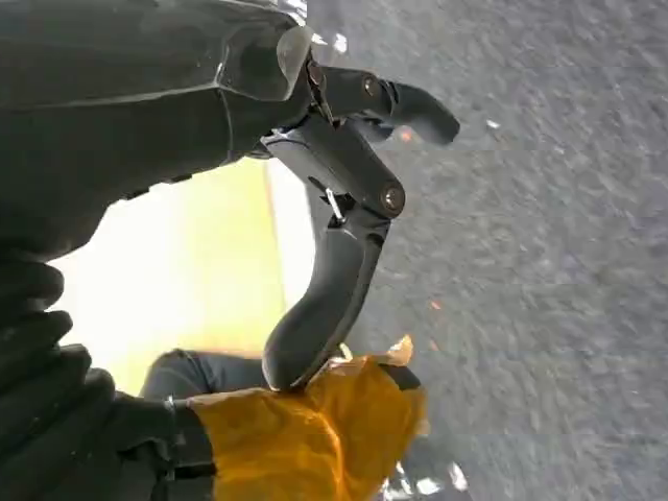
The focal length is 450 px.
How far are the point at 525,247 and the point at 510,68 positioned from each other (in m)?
0.20

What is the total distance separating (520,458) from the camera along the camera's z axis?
51.0 centimetres

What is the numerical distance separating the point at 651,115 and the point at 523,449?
385 mm

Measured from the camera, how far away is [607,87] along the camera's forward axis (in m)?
0.39

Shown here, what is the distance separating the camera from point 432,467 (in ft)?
2.19

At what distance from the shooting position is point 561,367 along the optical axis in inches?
17.84

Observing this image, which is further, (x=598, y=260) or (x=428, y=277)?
(x=428, y=277)

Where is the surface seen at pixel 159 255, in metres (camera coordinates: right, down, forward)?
(-0.332, 0.009, 0.893)

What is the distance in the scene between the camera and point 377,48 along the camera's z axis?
74.3 centimetres

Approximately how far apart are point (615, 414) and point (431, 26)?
0.53 m

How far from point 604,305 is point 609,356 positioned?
1.95 inches

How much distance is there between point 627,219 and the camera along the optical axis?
380 millimetres

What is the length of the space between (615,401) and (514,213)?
22.0cm

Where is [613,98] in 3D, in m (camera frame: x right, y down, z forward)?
(0.254, -0.139, 0.383)

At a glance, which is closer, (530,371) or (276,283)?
(530,371)

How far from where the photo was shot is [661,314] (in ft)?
1.18

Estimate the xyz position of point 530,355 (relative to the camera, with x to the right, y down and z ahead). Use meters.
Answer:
(0.224, 0.120, 0.489)

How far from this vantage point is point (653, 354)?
367mm

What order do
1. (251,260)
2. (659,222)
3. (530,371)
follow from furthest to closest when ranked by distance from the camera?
(251,260)
(530,371)
(659,222)

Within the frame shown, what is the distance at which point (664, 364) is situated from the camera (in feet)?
1.18

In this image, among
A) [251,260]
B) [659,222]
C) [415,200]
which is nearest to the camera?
[659,222]

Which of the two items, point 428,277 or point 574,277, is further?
point 428,277

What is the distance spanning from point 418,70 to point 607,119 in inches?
12.47
